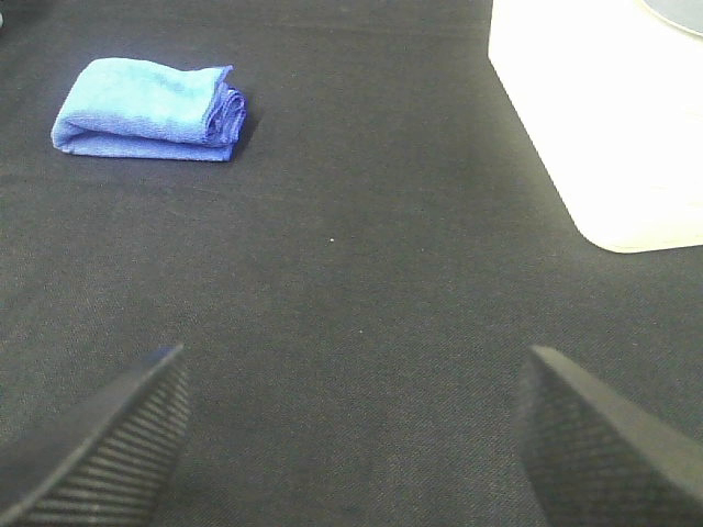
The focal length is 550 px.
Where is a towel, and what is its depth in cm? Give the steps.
Location: (127, 107)
Endpoints: (147, 157), (151, 61)
Apparent size = √((151 − 147)² + (157 − 61)²) = 96 px
Physical size ≈ 9.4 cm
Distance from the camera = focal length × physical size ÷ apparent size = 550 × 9.4 ÷ 96 = 53.9 cm
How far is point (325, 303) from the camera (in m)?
0.41
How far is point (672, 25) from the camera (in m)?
0.28
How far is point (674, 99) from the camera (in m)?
0.30
